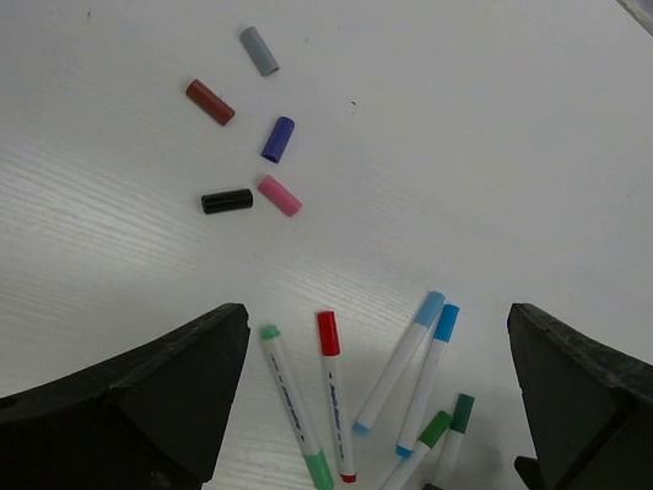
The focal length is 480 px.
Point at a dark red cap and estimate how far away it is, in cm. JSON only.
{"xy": [328, 329], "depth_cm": 33.4}
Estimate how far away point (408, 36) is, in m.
0.383
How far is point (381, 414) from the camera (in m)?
0.359
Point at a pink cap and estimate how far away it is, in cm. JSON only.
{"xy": [271, 188], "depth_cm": 31.9}
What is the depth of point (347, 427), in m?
0.342
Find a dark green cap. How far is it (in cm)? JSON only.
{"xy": [462, 412], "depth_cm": 39.1}
